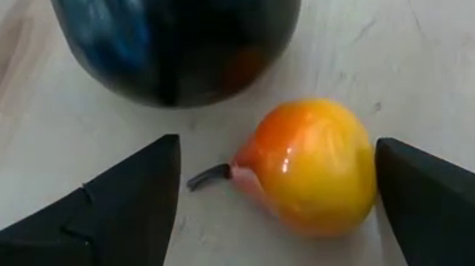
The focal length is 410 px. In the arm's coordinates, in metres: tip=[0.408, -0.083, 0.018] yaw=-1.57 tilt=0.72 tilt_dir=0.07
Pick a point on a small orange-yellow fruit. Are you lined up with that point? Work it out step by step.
Small orange-yellow fruit: at (308, 164)
Spot straight below the gripper: (279, 153)
Error right in the image ≈ 0.006 m
Error up in the image ≈ -0.007 m
Image right, in the arm's axes = (cos(yaw), sin(yaw)) = (cos(-1.57), sin(-1.57)) = (0.001, -1.000)
Image up, in the arm's axes = (-sin(yaw), cos(yaw)) = (1.000, 0.001)
Move = error right * image right + error up * image up = 0.006 * (0.001, -1.000) + (-0.007) * (1.000, 0.001) = (-0.007, -0.006) m
Target = tip + move = (0.408, -0.083) + (-0.007, -0.006) = (0.401, -0.089) m
Length of the move = sqrt((-0.007)^2 + (-0.006)^2) = 0.009 m
Lined up (within 0.02 m)? 0.009 < 0.02, so yes
